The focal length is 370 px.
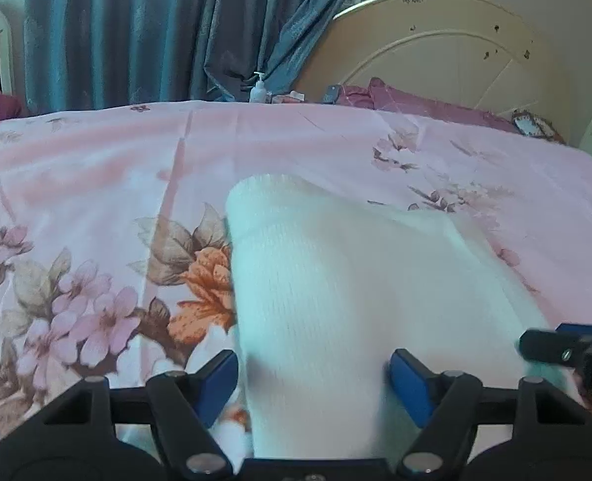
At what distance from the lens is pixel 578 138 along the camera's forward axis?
185.2 cm

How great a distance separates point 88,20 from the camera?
3.420 ft

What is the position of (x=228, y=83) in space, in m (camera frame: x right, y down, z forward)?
(-0.267, -0.615, 1.335)

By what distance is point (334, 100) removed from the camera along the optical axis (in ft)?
4.703

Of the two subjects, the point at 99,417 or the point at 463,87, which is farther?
the point at 463,87

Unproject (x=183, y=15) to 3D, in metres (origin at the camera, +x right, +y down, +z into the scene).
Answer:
(-0.417, -0.831, 1.126)

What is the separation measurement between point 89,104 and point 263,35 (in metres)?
0.747

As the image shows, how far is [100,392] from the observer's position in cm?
8.1

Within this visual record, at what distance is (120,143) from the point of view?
0.366m

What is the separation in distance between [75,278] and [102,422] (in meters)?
0.193

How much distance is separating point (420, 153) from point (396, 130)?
0.188 ft

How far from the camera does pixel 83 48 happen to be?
1106mm

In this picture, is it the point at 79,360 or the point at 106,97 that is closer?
the point at 79,360

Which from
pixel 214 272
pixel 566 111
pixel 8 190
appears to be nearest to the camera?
pixel 214 272

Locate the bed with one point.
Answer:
[77,168]

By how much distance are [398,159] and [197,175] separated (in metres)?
0.243

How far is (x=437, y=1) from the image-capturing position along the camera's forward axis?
4.140 ft

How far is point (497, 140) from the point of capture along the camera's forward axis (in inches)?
22.83

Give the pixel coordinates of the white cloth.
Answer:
(349, 292)
